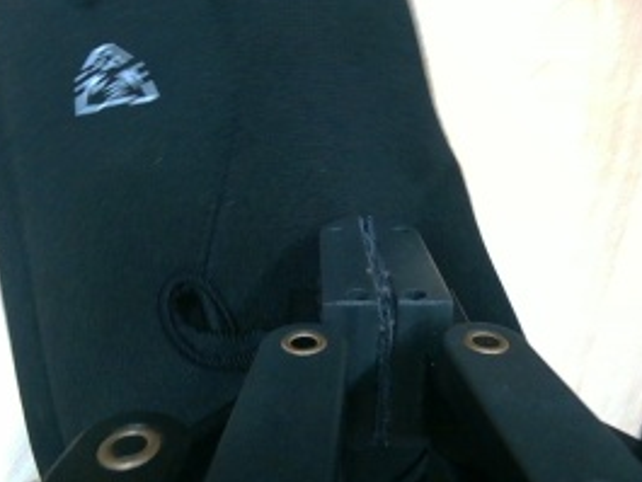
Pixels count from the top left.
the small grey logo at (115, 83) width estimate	0.020 m
